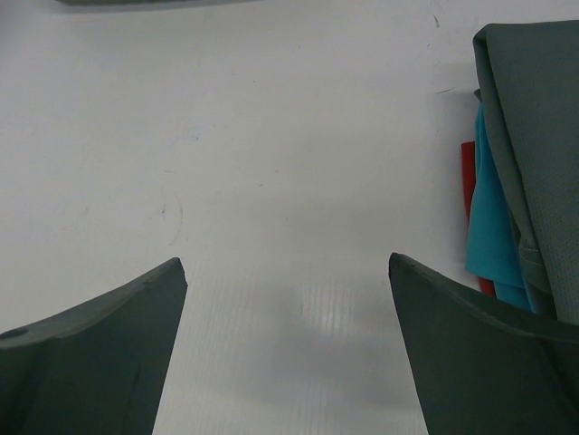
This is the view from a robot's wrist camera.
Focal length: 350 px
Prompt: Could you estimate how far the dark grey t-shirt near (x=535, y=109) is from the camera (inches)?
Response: 6.5 inches

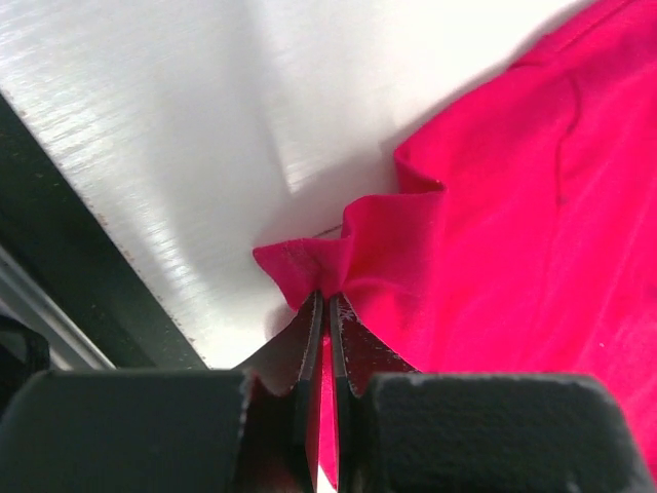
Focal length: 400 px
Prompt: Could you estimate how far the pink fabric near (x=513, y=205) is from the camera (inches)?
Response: 6.7 inches

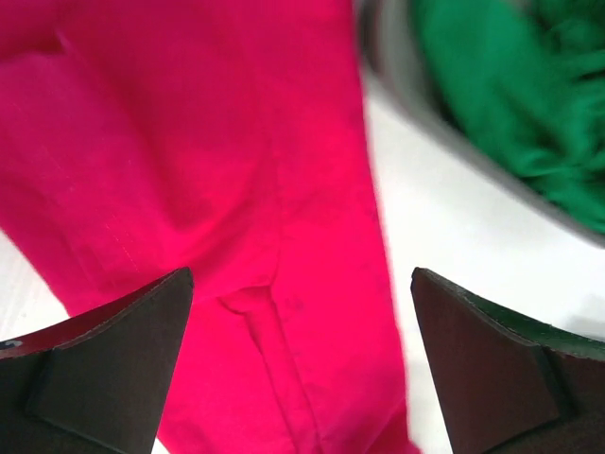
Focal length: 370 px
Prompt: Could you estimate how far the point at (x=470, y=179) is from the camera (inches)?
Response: 12.1 inches

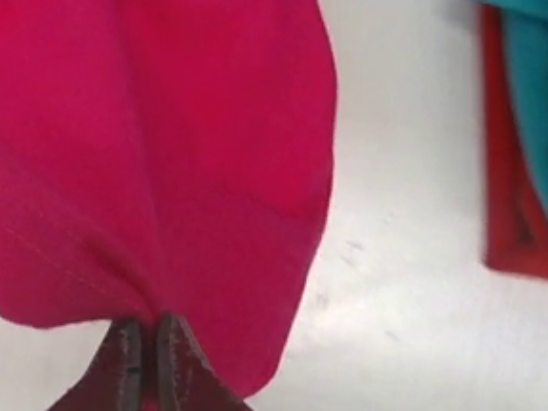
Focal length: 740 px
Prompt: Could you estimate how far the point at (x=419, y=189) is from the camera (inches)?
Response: 11.3 inches

